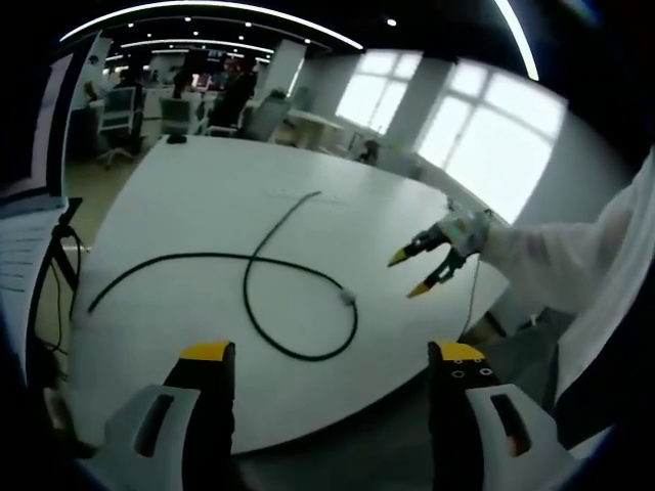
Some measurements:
(1) Can you tell me whether pixel (404, 114) or pixel (385, 416) is closer to the camera?
Solution: pixel (385, 416)
(2) Judging from the image, how far is pixel (384, 110) from pixel (341, 267)? A rough figure will do.
Solution: about 135 inches
(3) Looking at this photo, would you say pixel (420, 151) is nearer to the camera than pixel (406, 337)? True or false?
Solution: false
(4) Work out how far pixel (318, 210) is from the camera's viewpoint. A rough figure will do.
Solution: about 25 inches
(5) Which is at a greater distance from the camera, pixel (384, 110) or pixel (341, 267)?
Solution: pixel (384, 110)
